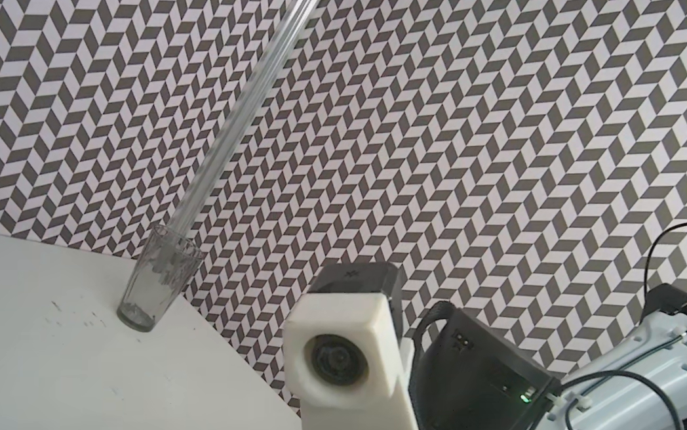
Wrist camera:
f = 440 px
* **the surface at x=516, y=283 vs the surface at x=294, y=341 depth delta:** 22.4 inches
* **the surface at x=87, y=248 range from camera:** 29.8 inches
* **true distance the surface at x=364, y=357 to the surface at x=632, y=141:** 27.5 inches
